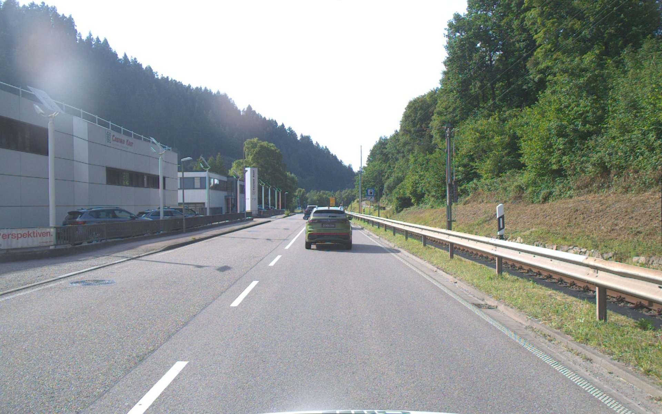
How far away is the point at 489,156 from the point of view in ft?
159

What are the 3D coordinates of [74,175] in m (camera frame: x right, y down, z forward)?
(-16.12, -1.67, 34.24)

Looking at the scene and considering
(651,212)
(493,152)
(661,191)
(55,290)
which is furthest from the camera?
(493,152)

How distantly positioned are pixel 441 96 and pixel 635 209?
2346 inches

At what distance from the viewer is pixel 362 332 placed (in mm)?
7002

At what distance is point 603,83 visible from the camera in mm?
32767

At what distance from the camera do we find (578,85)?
107ft

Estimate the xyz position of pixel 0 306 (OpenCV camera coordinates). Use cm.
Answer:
(-491, 144, 815)

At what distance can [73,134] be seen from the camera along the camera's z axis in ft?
112

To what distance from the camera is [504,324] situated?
7.39 m

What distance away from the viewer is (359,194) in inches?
2021

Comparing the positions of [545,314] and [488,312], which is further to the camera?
[488,312]

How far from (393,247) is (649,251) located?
8.42 meters

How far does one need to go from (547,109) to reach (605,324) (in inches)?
1335

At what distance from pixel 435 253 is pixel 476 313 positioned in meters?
7.78

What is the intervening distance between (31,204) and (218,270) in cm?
2081

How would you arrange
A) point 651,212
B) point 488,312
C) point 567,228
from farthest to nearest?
1. point 567,228
2. point 651,212
3. point 488,312

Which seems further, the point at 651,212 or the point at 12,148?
the point at 12,148

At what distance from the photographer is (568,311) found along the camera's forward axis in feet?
24.0

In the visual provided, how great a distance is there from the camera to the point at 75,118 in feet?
114

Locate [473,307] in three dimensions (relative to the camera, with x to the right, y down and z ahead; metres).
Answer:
(2.11, 1.52, 8.55)

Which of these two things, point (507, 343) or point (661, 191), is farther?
point (661, 191)

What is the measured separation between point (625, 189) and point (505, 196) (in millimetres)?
17870
